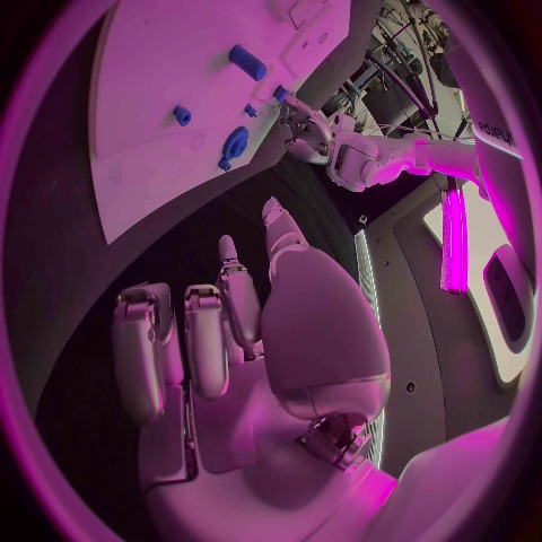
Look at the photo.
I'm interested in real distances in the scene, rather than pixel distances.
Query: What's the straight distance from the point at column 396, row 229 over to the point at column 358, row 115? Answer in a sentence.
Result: I get 1.35 m.
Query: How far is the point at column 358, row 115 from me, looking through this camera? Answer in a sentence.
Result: The camera is 1.13 m from the point at column 358, row 115.
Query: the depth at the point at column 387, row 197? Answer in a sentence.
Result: I'd say 2.06 m.
